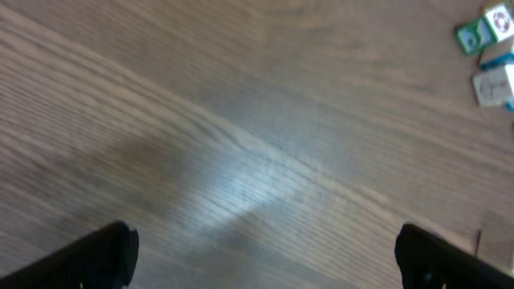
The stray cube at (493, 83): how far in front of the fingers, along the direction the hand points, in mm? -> 175 millimetres
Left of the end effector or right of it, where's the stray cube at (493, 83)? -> Right
